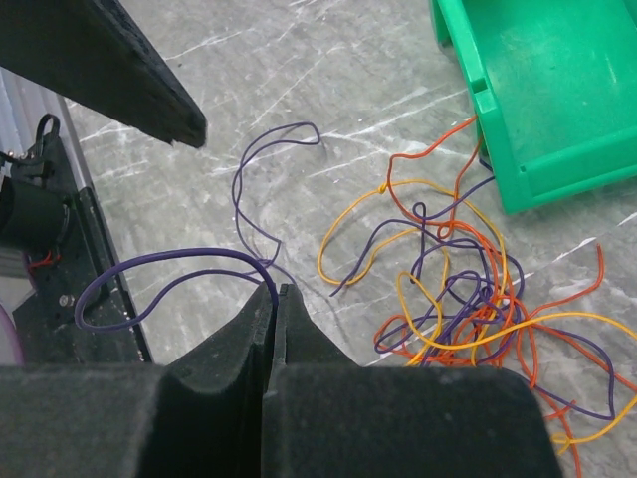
As far as I can tell, the point at x=407, y=204 is 303 millimeters from the camera.
As far as I can tell, the point at x=553, y=192 is 242 millimeters from the camera.
As far as I can tell, the point at x=413, y=258 is 295 millimeters from the camera.
As far as I can tell, the point at x=473, y=309 is 274 millimeters from the camera.
